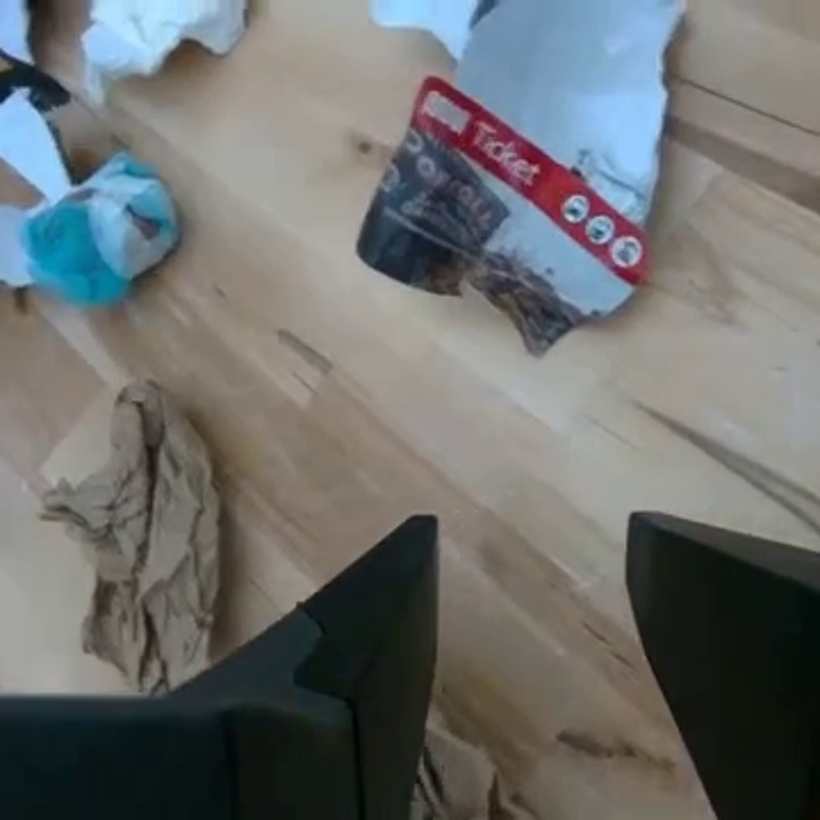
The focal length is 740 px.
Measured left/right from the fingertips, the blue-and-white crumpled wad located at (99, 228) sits 0.141 m left.
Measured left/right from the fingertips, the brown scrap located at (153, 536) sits 0.111 m left.
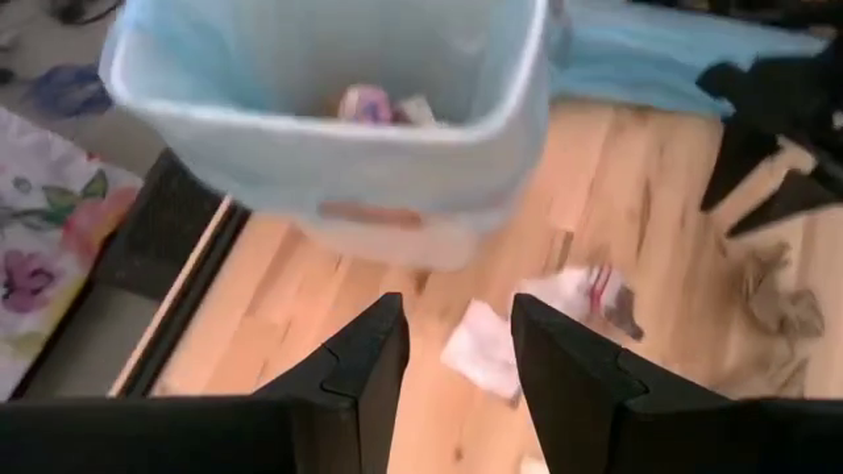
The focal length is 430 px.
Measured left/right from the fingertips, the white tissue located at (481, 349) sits 0.046 m right.
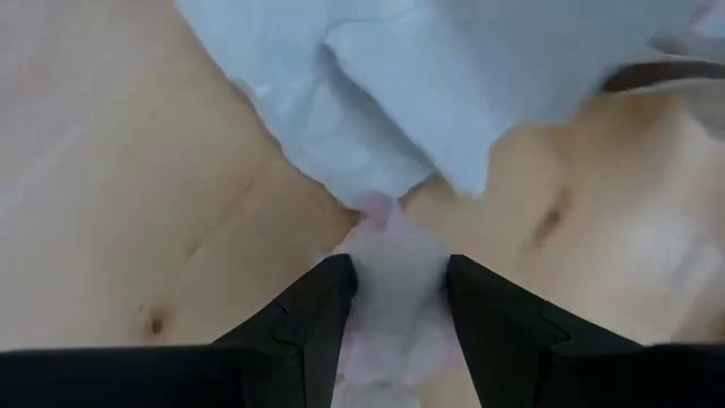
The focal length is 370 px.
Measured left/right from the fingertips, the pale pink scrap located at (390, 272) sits 0.003 m left.
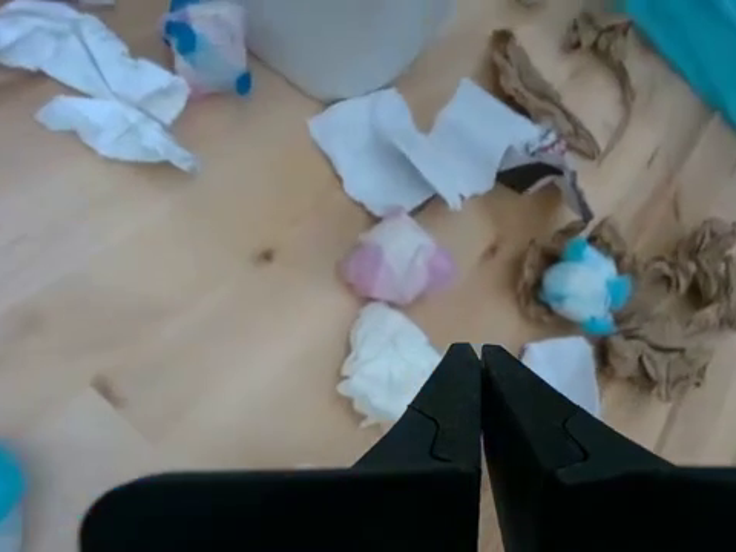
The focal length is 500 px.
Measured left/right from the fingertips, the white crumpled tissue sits 0.034 m left.
